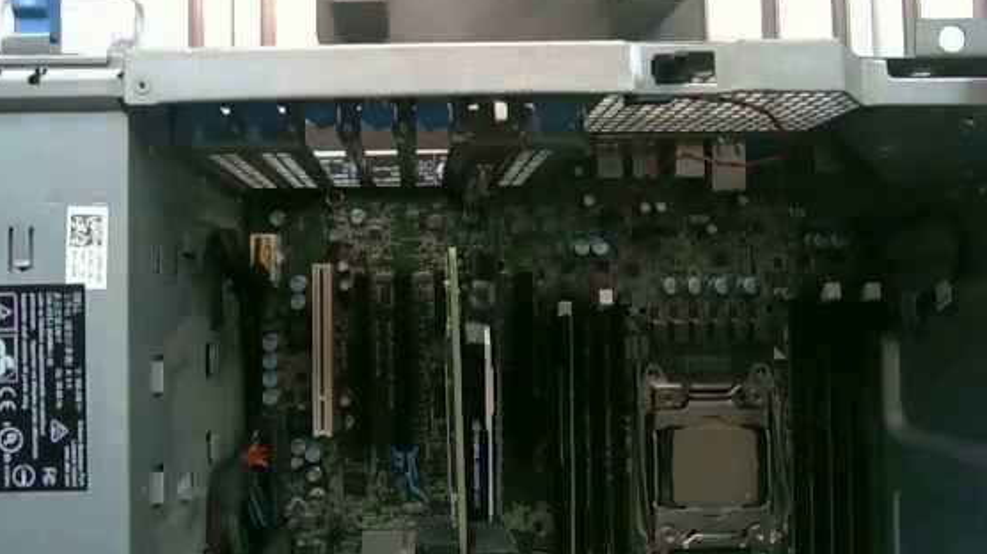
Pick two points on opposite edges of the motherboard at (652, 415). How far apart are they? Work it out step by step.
True span ≈ 32.4 cm
Edge pixels: (251, 415), (877, 415)
Span in pixels = 877 − 251 = 626 px
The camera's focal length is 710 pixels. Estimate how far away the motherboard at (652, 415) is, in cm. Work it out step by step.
Distance = focal length × true span / span in pixels = 710 × 32.4 / 626 = 36.7 cm
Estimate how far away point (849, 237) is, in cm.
36.4
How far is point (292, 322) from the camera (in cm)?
36.2
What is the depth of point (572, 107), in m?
0.248
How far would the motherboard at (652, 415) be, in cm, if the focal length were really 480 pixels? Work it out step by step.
Distance = focal length × true span / span in pixels = 480 × 32.4 / 626 = 24.8 cm
